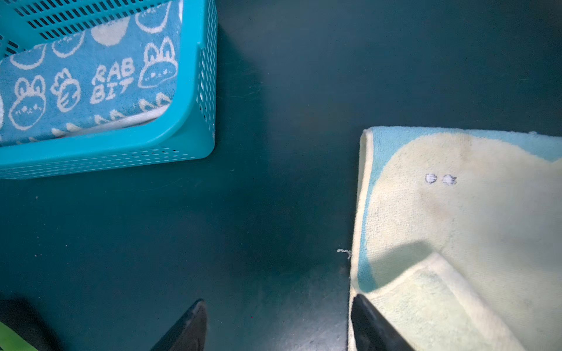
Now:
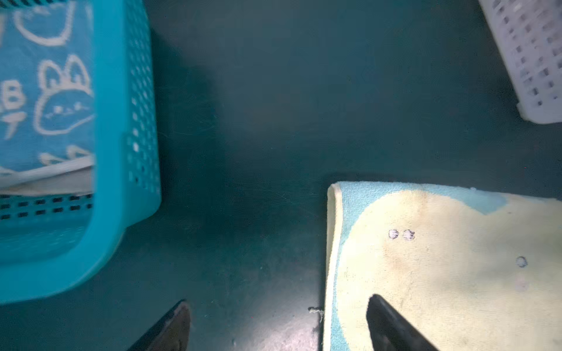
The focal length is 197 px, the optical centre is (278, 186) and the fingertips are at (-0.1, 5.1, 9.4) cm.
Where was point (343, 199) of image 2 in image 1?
[374, 139]
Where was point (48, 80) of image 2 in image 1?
[149, 56]
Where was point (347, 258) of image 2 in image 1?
[378, 199]
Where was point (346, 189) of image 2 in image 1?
[378, 131]
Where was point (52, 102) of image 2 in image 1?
[150, 70]
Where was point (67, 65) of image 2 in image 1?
[162, 45]
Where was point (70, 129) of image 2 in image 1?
[160, 83]
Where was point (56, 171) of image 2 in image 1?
[147, 117]
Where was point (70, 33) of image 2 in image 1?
[166, 22]
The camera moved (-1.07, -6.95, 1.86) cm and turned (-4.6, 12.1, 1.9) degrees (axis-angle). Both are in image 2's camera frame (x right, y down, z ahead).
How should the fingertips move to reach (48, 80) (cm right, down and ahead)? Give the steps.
Same point in image 1: (149, 56)
Lens distortion: small, but non-square pixels can throw off triangulation
Depth by eye ~ 16.0 cm
Right of the camera ~ -18.7 cm
Down from the camera ~ -8.2 cm
Offset = (right, down, depth) - fingertips = (-18.7, -8.2, 16.0) - (-0.1, 5.1, 9.4) = (-18.6, -13.3, 6.6) cm
Between the fingers? no
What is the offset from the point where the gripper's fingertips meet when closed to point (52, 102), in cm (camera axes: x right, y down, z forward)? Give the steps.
Same point in image 1: (150, 70)
Lens distortion: small, but non-square pixels can throw off triangulation
Depth by eye ~ 15.8 cm
Right of the camera ~ -18.1 cm
Down from the camera ~ -6.4 cm
Offset = (right, down, depth) - fingertips = (-18.1, -6.4, 15.8) - (-0.1, 5.1, 9.4) = (-18.0, -11.5, 6.4) cm
Between the fingers? no
